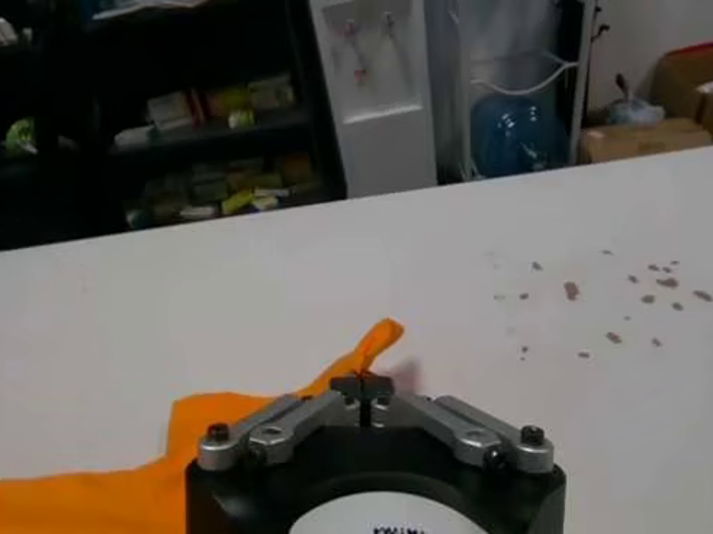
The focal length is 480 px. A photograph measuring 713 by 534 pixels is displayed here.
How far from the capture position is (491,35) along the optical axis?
164.3 centimetres

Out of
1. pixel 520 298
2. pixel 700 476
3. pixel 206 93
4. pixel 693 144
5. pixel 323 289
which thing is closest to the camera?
pixel 700 476

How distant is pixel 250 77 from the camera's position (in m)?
1.642

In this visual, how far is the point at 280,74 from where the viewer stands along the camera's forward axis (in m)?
1.616

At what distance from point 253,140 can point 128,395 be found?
5.609 feet

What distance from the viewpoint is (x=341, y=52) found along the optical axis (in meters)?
1.331

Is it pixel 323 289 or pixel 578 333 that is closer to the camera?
pixel 578 333

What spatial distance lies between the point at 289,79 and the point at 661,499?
1634 mm

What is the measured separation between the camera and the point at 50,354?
34.6 cm

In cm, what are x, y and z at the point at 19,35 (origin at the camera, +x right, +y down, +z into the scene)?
(-102.8, -70.6, 139.4)

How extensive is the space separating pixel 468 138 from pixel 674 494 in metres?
1.433

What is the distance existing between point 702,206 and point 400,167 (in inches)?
48.42

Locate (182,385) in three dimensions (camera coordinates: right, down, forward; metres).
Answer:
(-0.113, 0.076, 0.301)

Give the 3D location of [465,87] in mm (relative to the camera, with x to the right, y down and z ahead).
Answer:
(337, -559, 1496)

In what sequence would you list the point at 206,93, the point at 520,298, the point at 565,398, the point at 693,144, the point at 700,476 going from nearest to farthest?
the point at 700,476 < the point at 565,398 < the point at 520,298 < the point at 693,144 < the point at 206,93

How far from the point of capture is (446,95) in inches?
61.89

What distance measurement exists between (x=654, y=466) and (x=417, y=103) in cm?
133.9

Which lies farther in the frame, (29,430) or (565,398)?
(29,430)

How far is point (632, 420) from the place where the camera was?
235 mm

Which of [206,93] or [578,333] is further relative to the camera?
[206,93]

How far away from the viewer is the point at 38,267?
44.7cm

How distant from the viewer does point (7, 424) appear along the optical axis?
30.0 cm

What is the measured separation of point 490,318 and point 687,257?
0.440 ft
